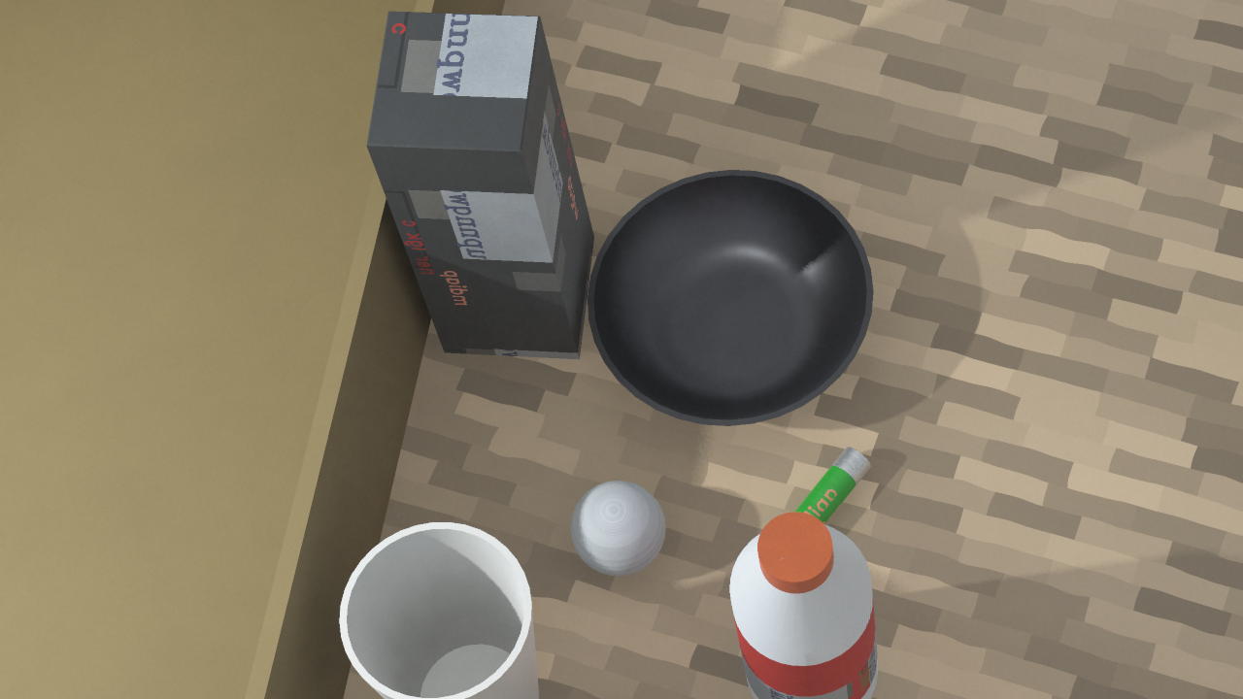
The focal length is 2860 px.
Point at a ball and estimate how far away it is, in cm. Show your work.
Pixel: (618, 528)
Edges: (584, 495), (651, 561)
Size in pixels = √((651 - 584)² + (561 - 495)²) = 94 px
Actual size ≈ 4.2 cm
Distance from the camera = focal length · actual size / size in pixels = 2860 · 4.2 / 94 = 127.8 cm
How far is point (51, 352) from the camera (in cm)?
137.4
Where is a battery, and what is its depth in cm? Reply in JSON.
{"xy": [835, 484], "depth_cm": 129.0}
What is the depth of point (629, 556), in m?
1.27
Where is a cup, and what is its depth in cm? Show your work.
Pixel: (441, 616)
Edges: (340, 610), (531, 610)
Size in pixels = 531 - 340 = 191 px
Actual size ≈ 8.1 cm
Distance from the camera = focal length · actual size / size in pixels = 2860 · 8.1 / 191 = 121.3 cm
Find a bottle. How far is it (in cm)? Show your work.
Pixel: (804, 613)
Edges: (733, 612), (872, 602)
Size in pixels = √((872 - 733)² + (612 - 602)²) = 139 px
Actual size ≈ 5.7 cm
Distance from the camera = focal length · actual size / size in pixels = 2860 · 5.7 / 139 = 117.3 cm
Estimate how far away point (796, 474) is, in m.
1.31
